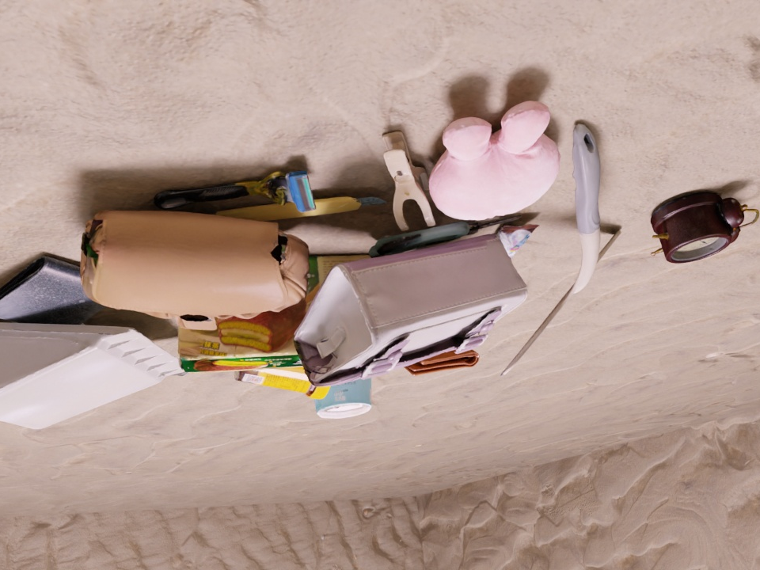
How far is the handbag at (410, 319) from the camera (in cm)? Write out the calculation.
Edges: (294, 343), (525, 282)
True span: about 24.0 cm
Span in the image = sqrt((525 - 294)^2 + (343 - 282)^2) = 239 px
Focal length: about 730 px
Depth = focal length * true span / span in the image = 730 * 24.0 / 239 = 73.3 cm
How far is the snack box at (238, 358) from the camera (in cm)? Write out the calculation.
Edges: (180, 360), (367, 256)
True span: about 23.9 cm
Span in the image = sqrt((367 - 180)^2 + (360 - 256)^2) = 214 px
Depth = focal length * true span / span in the image = 730 * 23.9 / 214 = 81.5 cm
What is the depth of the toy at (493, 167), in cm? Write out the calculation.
Edges: (429, 172), (558, 171)
True span: about 11.2 cm
Span in the image = sqrt((558 - 429)^2 + (172 - 171)^2) = 129 px
Depth = focal length * true span / span in the image = 730 * 11.2 / 129 = 63.4 cm
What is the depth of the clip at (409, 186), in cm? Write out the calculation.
Edges: (389, 131), (408, 230)
True span: about 9.2 cm
Span in the image = sqrt((408 - 389)^2 + (230 - 131)^2) = 101 px
Depth = focal length * true span / span in the image = 730 * 9.2 / 101 = 66.5 cm
